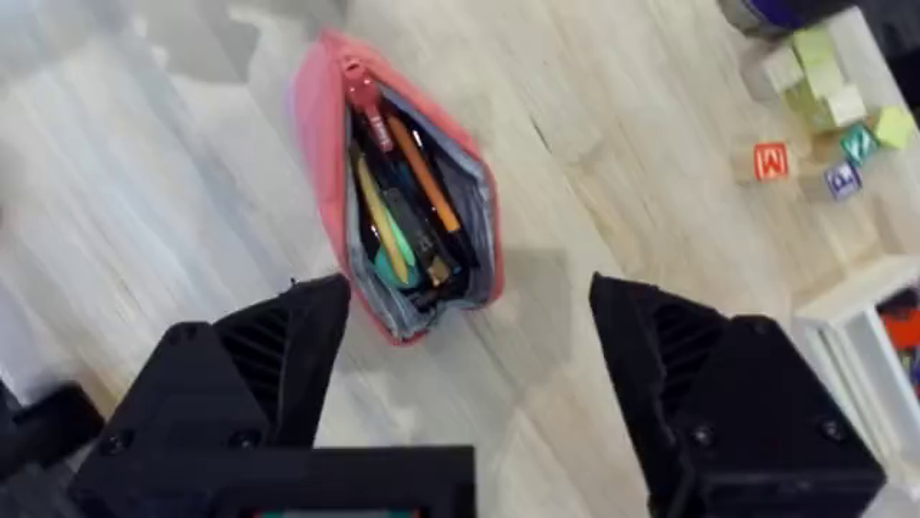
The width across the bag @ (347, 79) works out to 10.6 centimeters.
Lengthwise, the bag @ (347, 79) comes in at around 20.7 centimeters.
